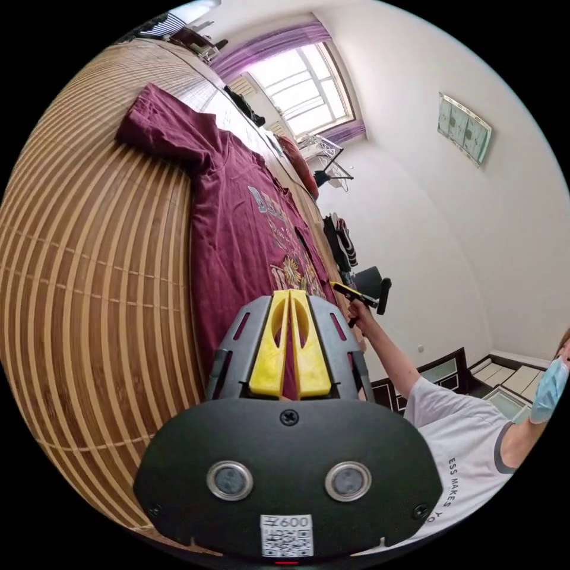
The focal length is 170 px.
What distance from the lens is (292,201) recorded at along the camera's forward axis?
83.1cm

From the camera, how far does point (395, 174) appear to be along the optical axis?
3.378 meters

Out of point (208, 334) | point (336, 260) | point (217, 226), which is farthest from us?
point (336, 260)

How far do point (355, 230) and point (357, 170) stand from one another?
6.451ft

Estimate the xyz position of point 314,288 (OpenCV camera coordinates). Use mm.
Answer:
(98, -5, 602)

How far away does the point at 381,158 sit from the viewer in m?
3.544

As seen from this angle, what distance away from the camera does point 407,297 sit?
329.4 centimetres

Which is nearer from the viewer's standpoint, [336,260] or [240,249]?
[240,249]

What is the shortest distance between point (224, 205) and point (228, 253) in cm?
10.1

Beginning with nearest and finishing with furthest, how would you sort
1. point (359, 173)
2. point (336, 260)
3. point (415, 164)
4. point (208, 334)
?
point (208, 334) → point (336, 260) → point (415, 164) → point (359, 173)

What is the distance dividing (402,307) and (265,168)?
3.988 meters

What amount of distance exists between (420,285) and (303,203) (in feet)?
11.802

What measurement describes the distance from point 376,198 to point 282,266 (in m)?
4.666

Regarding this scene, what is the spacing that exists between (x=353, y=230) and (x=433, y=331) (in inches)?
124.87

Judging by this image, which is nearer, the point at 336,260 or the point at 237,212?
the point at 237,212

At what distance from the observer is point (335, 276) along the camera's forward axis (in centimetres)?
112.3

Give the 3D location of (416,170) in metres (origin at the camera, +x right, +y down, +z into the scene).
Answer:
(3.336, -3.110, 2.882)

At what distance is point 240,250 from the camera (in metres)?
0.267

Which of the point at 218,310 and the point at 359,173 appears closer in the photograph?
the point at 218,310

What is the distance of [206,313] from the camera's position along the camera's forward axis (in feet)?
0.566

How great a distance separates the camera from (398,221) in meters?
3.418

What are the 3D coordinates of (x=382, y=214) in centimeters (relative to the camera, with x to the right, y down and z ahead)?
(239.9, -190.9, 360.2)

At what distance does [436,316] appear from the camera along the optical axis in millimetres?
2923
